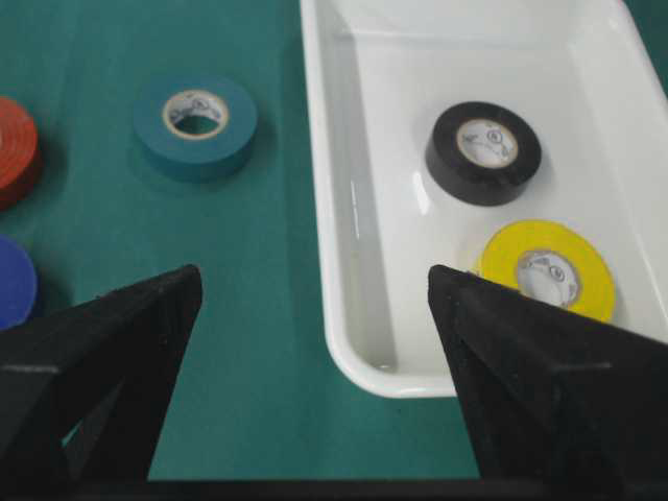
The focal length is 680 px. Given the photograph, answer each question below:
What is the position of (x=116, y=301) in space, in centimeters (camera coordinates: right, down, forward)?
(-3.9, 0.8, 12.3)

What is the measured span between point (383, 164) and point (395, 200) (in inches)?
1.04

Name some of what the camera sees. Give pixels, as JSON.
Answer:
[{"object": "case", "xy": [356, 344]}]

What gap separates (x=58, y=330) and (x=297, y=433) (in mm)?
227

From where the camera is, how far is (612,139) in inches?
17.10

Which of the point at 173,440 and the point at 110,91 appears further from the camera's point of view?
the point at 110,91

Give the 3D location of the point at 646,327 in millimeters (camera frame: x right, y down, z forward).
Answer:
(174, 37, 373)

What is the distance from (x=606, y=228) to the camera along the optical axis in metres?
0.40

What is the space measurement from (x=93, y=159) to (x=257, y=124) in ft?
0.32

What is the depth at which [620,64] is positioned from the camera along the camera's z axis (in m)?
0.43

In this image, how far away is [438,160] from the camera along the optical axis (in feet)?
1.28

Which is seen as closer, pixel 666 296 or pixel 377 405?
pixel 377 405

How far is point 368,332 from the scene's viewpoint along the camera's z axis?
1.145ft

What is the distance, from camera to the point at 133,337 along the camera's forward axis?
4.52 inches

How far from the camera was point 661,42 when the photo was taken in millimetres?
498

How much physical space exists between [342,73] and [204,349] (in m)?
0.21

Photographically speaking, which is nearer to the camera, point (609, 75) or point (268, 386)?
point (268, 386)

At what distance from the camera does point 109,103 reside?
1.324 feet
